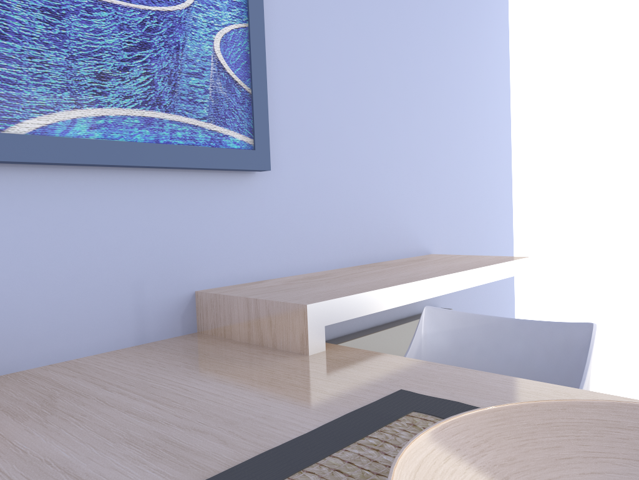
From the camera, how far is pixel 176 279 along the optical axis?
1.58m

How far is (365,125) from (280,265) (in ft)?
2.32

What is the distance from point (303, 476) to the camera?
713mm

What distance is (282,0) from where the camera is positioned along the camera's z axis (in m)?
1.87

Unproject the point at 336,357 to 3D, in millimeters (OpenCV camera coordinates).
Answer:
(39, 274, 1289)

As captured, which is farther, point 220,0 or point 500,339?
point 220,0

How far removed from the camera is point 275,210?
185 cm

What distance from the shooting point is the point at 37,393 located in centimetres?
111

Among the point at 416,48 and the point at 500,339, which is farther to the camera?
the point at 416,48

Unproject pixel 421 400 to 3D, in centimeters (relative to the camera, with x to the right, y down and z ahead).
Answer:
(18, 28, 97)

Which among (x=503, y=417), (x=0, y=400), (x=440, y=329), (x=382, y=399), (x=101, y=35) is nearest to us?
(x=503, y=417)

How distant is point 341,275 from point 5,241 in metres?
1.00

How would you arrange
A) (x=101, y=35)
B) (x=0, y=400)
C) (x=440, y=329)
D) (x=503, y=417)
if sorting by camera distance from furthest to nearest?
(x=440, y=329) > (x=101, y=35) > (x=0, y=400) > (x=503, y=417)

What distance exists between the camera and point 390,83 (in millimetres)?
2321

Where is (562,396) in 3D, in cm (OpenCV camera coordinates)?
(43, 28, 97)

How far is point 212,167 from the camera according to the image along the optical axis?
5.19 ft

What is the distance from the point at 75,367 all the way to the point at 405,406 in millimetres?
795

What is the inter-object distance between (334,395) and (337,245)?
3.60 feet

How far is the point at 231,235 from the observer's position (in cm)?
172

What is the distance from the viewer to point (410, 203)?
8.01 ft

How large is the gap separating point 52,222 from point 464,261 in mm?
1479

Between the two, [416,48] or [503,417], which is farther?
[416,48]

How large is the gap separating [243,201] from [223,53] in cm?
45
